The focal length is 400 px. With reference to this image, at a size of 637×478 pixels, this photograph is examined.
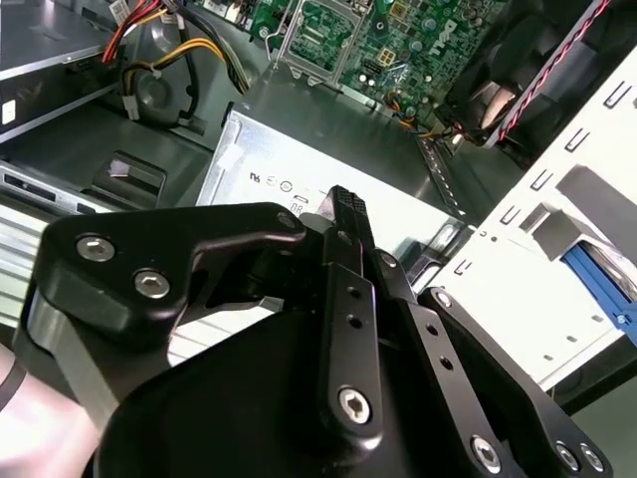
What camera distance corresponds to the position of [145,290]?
7.0cm

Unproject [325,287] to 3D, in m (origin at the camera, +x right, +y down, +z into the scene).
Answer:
(0.002, 0.012, 0.093)

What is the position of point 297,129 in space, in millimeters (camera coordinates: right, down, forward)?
(-11, -57, 209)

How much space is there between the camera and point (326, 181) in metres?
0.209

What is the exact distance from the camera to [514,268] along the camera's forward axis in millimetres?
430

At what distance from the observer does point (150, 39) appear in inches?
12.27

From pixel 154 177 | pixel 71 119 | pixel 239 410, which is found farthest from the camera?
pixel 71 119

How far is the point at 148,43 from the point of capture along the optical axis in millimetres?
313

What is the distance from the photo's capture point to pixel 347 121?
0.266 meters

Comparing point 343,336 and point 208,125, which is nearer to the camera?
point 343,336

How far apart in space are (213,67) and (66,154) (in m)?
0.134

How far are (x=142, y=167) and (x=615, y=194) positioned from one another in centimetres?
35.1

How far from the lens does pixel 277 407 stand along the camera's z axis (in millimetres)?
67

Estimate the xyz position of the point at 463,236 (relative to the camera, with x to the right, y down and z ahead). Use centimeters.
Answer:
(7.9, 0.0, 21.3)

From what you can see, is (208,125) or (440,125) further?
(208,125)

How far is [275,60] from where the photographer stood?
290 millimetres

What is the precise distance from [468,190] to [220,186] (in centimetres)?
15.6

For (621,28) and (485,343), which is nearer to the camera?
(485,343)

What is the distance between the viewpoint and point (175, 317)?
0.231 feet

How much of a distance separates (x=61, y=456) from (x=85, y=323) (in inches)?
17.46

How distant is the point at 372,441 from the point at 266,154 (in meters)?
0.164

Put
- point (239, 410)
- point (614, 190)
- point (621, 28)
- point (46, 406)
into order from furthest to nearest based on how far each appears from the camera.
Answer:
point (46, 406), point (614, 190), point (621, 28), point (239, 410)

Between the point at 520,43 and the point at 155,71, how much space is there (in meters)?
0.228
